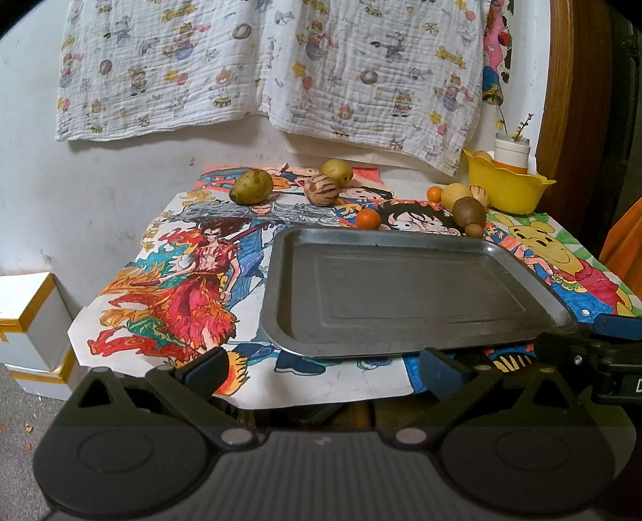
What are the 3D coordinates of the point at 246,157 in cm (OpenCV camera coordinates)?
(-16.3, -25.4, 57.8)

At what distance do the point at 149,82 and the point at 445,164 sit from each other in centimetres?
66.8

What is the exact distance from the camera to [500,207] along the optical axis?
528 millimetres

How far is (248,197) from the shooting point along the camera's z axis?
0.418 metres

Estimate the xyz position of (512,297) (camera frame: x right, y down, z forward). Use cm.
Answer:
(21.1, 2.2, 28.5)

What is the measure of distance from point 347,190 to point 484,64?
47.4cm

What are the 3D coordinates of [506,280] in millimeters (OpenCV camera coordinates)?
(222, 3, 314)

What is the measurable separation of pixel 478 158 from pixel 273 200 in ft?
1.350

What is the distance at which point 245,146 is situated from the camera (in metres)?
0.564

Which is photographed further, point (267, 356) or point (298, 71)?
point (298, 71)

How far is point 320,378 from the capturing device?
18.8 cm

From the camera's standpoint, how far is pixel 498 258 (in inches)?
13.94

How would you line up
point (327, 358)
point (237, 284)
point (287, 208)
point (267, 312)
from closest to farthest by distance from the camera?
point (327, 358)
point (267, 312)
point (237, 284)
point (287, 208)

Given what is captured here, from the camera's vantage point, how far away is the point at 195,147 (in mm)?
546

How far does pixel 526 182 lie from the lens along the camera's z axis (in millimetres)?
459

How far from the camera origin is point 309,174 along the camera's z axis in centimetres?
59.4

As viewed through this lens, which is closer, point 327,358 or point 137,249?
point 327,358

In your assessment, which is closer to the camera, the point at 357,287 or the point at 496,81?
the point at 357,287

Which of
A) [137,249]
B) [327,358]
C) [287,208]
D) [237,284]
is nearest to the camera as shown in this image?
[327,358]

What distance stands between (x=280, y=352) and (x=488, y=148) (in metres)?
0.712

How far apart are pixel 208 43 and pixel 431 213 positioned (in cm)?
53.8

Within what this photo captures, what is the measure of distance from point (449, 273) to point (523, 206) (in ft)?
1.175

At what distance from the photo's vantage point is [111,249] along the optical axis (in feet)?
2.097
